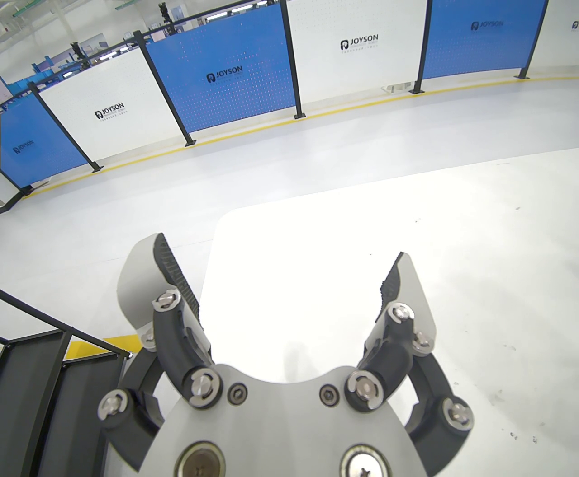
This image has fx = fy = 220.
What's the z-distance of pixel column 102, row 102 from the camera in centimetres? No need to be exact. 230 centimeters
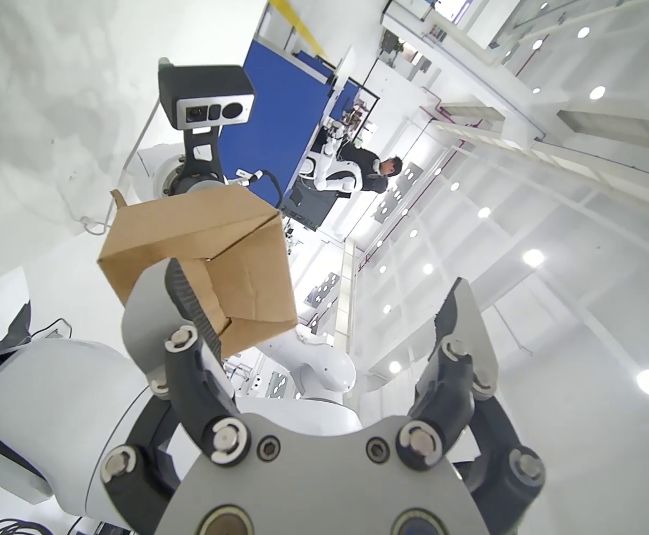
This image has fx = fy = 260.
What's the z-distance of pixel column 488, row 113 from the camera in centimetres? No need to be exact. 623 centimeters
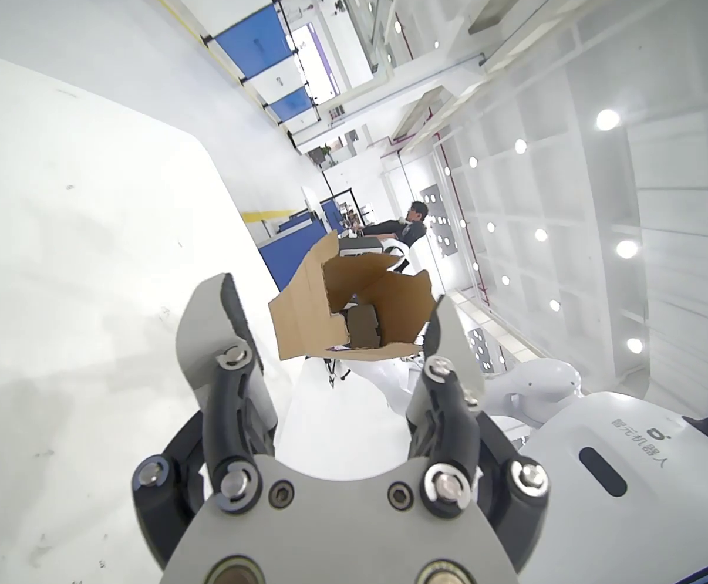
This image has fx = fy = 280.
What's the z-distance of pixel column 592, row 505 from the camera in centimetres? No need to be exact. 31 centimeters
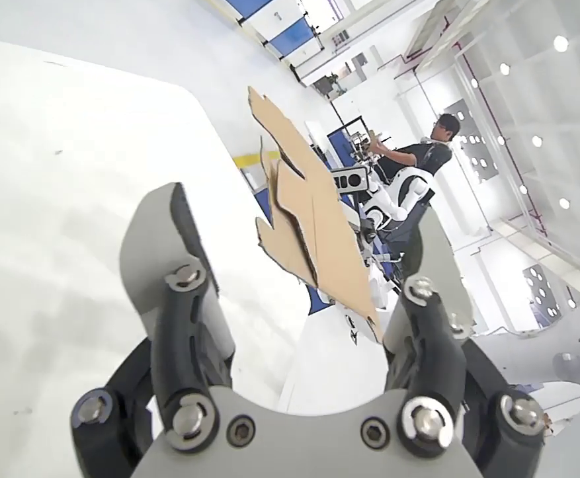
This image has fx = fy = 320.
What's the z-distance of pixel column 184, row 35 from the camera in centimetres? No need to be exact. 276 centimeters
